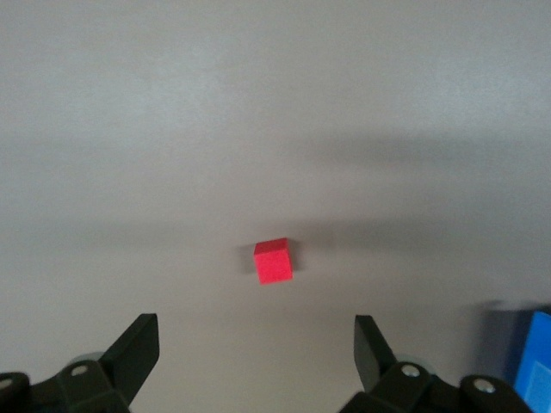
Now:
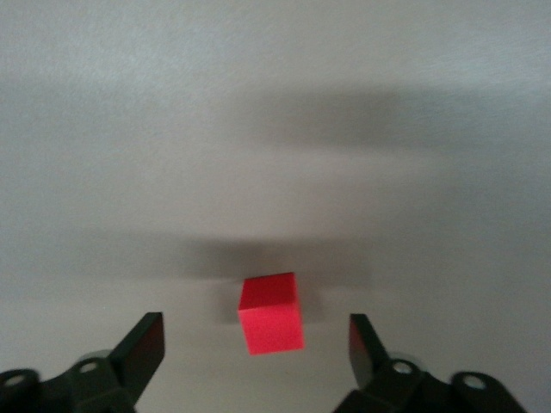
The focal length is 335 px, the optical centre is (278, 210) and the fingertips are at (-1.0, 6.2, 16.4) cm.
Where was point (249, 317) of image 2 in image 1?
[260, 259]
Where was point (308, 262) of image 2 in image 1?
[297, 232]
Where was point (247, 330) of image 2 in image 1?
[259, 267]
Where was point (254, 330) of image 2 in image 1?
[263, 267]
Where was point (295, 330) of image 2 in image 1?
[289, 267]
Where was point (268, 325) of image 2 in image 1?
[274, 264]
